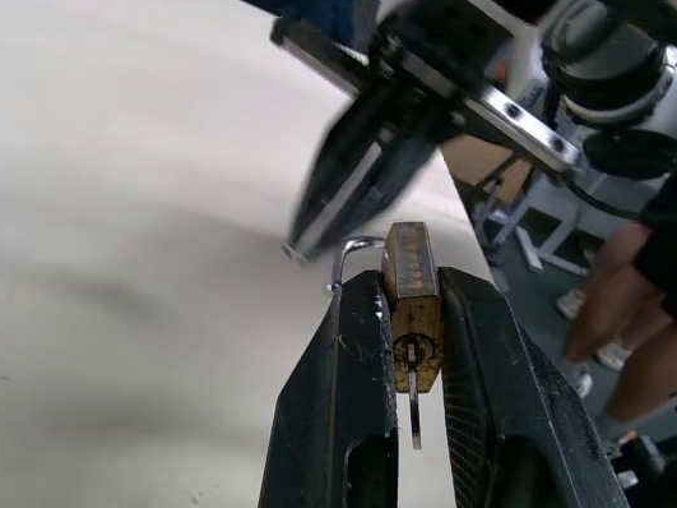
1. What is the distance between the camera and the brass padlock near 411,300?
About 0.089 m
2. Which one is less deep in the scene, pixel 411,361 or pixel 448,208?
Pixel 411,361
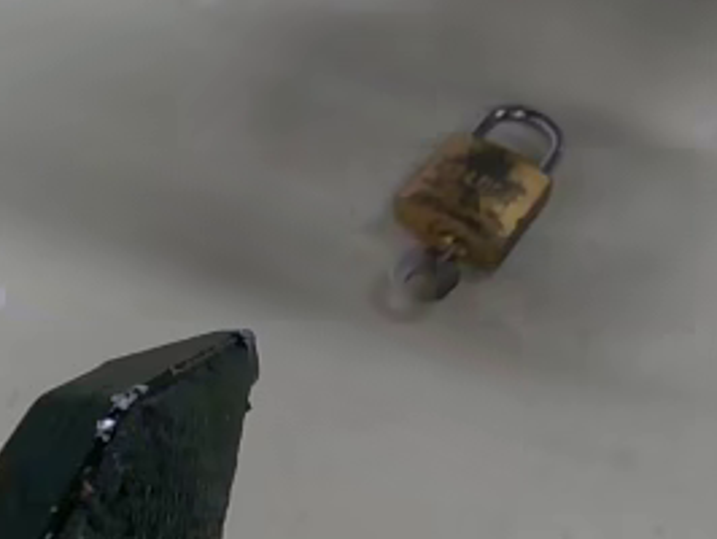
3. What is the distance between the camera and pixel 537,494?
About 0.168 m
